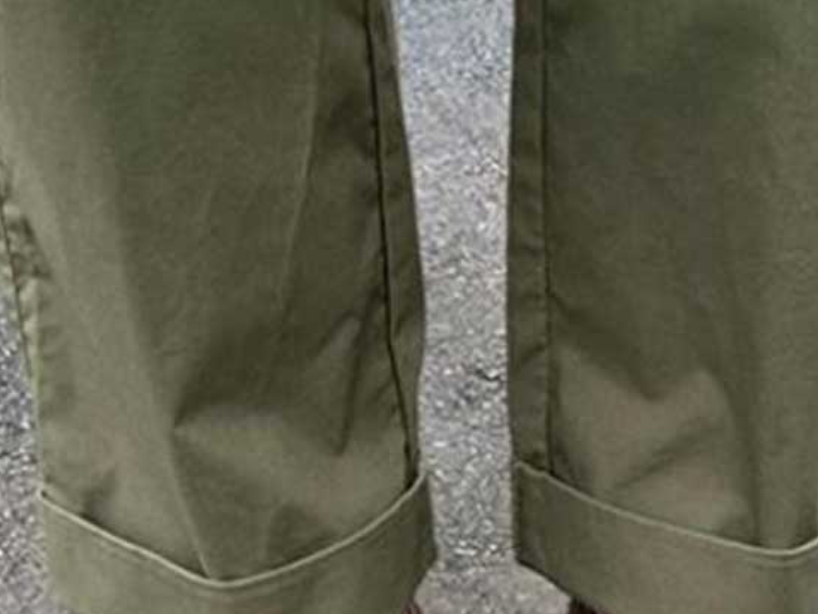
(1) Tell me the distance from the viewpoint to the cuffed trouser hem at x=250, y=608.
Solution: 125 cm.
